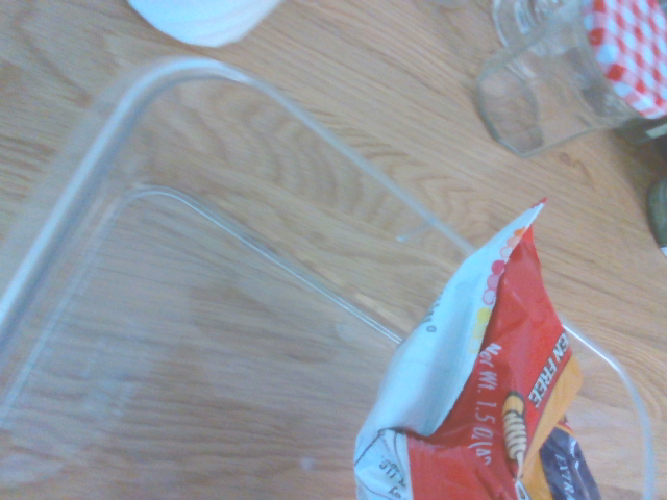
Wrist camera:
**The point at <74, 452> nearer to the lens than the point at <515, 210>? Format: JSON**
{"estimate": true}

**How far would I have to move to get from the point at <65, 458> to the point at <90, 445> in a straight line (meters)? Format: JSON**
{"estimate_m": 0.011}

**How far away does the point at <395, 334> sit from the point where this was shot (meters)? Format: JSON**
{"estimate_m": 0.409}

